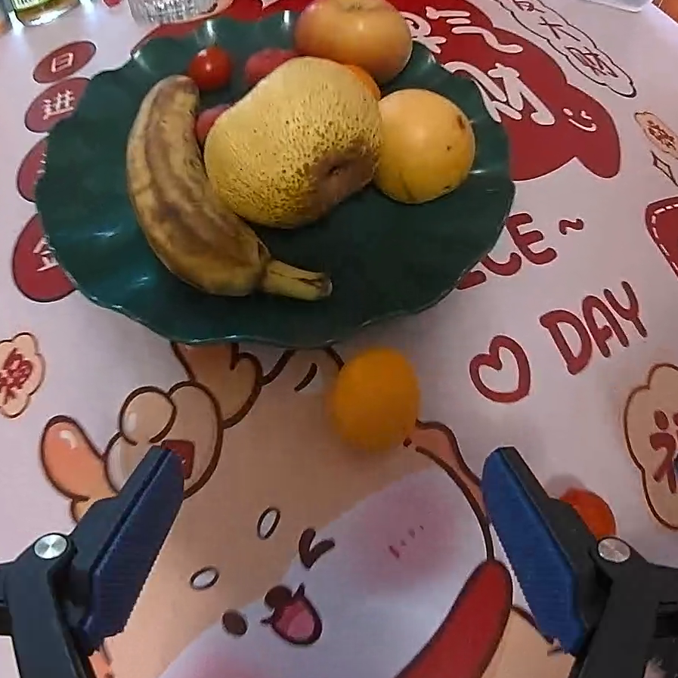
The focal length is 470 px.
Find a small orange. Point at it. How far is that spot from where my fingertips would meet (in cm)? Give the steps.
Where the fingertips would meet: at (326, 454), depth ≈ 13.1 cm
Small orange: at (374, 398), depth ≈ 15.4 cm
Forward = object depth − fingertip depth = 15.4 − 13.1 = 2.3 cm
Right of the fingertips ≈ 1.6 cm
Down from the fingertips ≈ -1.3 cm
Total distance = √(forward² + right² + down²) = √(2.3² + 1.6² + (-1.3)²) = 3.1 cm
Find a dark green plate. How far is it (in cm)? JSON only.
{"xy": [405, 273], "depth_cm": 18.6}
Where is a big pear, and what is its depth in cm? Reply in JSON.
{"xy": [292, 144], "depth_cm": 15.0}
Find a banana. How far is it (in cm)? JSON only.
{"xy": [178, 197], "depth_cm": 17.1}
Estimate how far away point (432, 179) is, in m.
0.191
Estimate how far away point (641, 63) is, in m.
0.348
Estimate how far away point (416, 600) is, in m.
0.148
